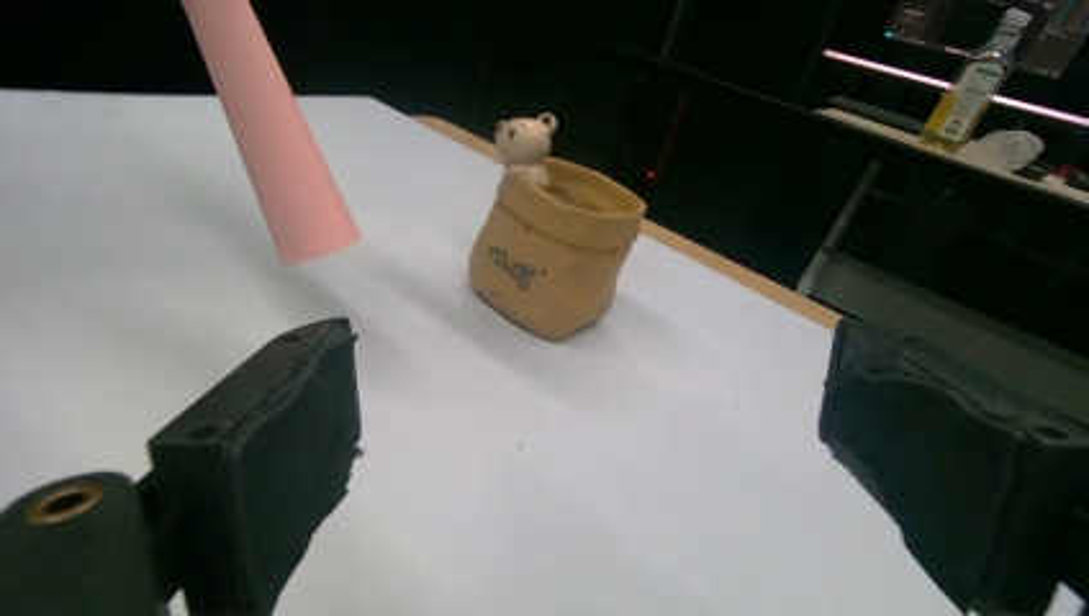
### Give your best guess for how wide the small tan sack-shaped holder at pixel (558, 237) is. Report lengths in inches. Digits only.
2.9

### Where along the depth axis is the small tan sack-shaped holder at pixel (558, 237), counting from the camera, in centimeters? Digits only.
27.4

